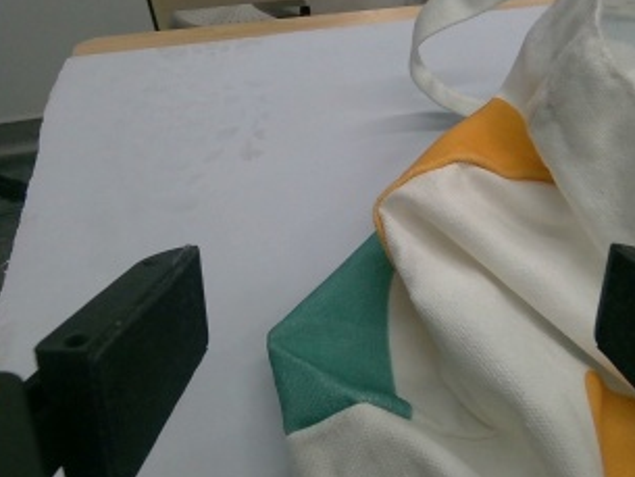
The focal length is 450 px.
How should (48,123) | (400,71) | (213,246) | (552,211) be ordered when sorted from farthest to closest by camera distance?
1. (400,71)
2. (48,123)
3. (213,246)
4. (552,211)

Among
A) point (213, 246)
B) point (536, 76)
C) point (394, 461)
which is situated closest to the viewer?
point (394, 461)

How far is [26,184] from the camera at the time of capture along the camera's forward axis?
1195 mm

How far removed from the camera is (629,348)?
8.3 centimetres

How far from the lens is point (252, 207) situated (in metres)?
0.237

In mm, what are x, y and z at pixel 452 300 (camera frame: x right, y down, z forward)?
(41, 19, 133)

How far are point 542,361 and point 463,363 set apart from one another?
0.071 ft

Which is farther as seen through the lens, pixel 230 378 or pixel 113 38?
pixel 113 38

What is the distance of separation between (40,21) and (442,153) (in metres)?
1.360

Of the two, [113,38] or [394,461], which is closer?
[394,461]

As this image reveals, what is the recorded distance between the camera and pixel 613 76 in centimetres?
12.5

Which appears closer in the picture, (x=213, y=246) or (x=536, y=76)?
(x=536, y=76)

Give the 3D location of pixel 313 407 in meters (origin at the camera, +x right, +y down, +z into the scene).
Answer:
(-0.001, 0.051, 0.137)

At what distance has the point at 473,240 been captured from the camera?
150 millimetres

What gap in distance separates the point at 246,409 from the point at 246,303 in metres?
0.047

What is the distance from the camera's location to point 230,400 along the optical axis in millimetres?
162

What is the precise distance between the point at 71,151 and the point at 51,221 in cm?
6.5

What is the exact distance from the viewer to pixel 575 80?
0.434ft

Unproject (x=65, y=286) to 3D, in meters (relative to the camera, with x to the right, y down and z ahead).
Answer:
(-0.108, 0.021, 0.204)

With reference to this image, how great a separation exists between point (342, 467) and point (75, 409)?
0.277 ft

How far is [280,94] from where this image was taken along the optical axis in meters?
0.324

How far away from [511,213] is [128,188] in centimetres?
19.6

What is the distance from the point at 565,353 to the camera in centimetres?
13.8
